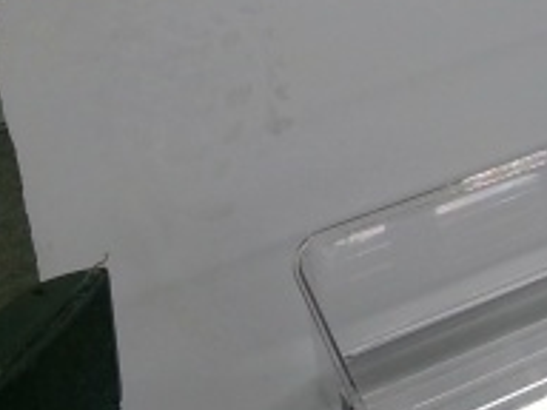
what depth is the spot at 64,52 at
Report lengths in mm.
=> 350 mm.
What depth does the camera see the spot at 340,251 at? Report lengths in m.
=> 0.248 m.
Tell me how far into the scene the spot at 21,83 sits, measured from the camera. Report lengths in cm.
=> 33.7 cm.
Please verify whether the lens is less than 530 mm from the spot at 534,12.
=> Yes.
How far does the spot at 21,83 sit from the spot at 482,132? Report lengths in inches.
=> 9.2 in.
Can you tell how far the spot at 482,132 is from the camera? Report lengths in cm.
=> 27.9 cm.
